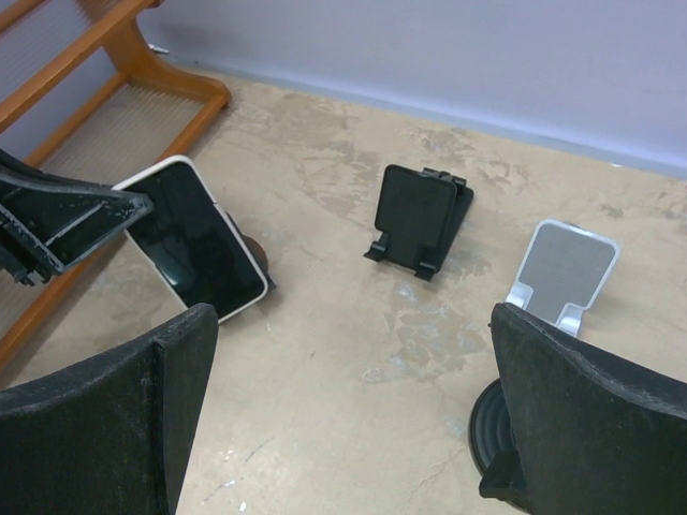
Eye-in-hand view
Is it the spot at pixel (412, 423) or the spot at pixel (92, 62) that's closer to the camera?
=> the spot at pixel (412, 423)
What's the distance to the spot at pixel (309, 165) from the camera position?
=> 565 millimetres
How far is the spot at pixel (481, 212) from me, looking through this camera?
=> 500 millimetres
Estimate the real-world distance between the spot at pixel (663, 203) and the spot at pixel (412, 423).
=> 355 millimetres
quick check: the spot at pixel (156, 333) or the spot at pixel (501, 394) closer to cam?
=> the spot at pixel (156, 333)
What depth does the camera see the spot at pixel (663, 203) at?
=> 480 millimetres
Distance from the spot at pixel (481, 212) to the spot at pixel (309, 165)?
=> 210 millimetres
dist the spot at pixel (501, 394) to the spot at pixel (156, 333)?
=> 332 millimetres
